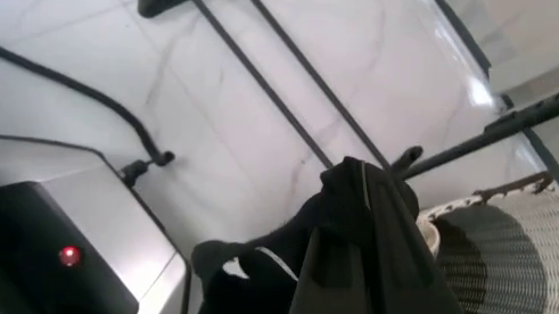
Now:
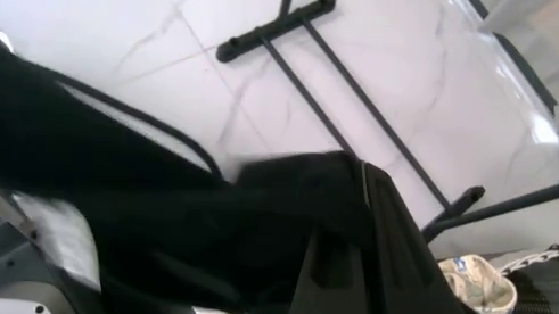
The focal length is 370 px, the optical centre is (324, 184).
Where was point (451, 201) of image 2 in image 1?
[390, 161]
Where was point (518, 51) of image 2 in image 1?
[454, 13]
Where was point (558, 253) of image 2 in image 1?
[480, 197]
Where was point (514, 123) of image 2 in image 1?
[450, 85]
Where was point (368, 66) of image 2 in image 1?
[305, 25]
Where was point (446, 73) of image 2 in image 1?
[385, 34]
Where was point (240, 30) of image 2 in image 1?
out of view
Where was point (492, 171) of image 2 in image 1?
[430, 131]
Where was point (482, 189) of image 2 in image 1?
[420, 149]
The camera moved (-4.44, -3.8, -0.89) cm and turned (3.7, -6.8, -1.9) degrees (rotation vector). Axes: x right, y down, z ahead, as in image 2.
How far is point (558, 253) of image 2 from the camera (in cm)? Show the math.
Same point in image 1: (480, 197)
Lens distortion: small
Corrected for the turn = (480, 197) rotated by (-3.7, 6.8, 1.9) degrees = (535, 229)
Disparity in y = 229 - 253 = -24 px
Pixels from centre = 229 - 184 = 45 px
Depth = (focal length * move down - pixels from centre * move ahead) / disparity = (370 * (-3.8) - 45 * (-0.89)) / (-24) = (-1406 - (-40.05)) / (-24) = -1365.95 / (-24) = 56.9 cm
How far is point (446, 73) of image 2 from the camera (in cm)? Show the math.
Same point in image 1: (385, 34)
Lens distortion: small
Corrected for the turn = (385, 34) rotated by (-3.7, 6.8, 1.9) degrees = (434, 60)
Disparity in y = 60 - 73 = -13 px
Pixels from centre = 60 - 184 = -124 px
Depth = (focal length * move down - pixels from centre * move ahead) / disparity = (370 * (-3.8) - (-124) * (-0.89)) / (-13) = (-1406 - 110.36) / (-13) = -1516.36 / (-13) = 116.6 cm
